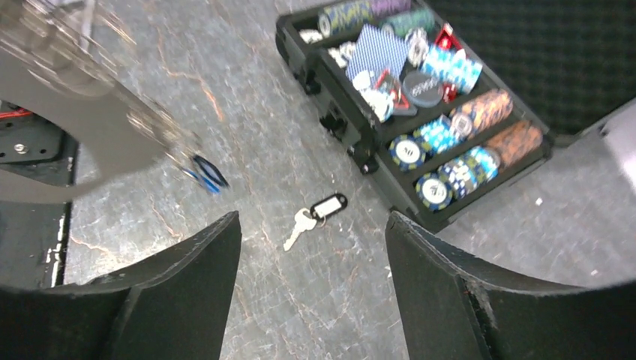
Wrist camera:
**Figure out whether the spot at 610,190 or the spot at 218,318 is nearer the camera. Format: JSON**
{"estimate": "spot at 218,318"}

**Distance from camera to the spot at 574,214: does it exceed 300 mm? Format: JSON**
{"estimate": true}

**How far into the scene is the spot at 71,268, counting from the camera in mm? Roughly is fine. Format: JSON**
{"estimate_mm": 322}

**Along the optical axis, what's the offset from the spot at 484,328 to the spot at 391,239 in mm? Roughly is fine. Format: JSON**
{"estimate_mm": 75}

